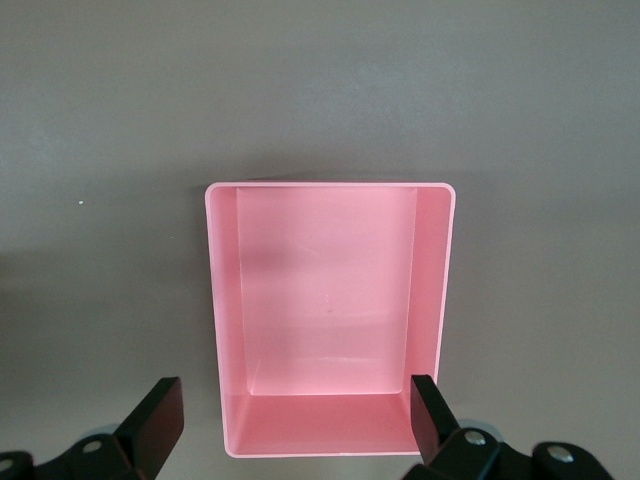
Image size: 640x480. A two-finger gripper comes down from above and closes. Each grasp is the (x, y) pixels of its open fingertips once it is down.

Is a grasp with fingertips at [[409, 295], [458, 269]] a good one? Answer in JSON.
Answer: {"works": true}

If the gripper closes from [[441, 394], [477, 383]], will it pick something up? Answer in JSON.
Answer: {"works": false, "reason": "misses"}

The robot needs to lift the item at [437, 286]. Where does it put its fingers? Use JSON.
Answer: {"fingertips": [[409, 295], [457, 284]]}

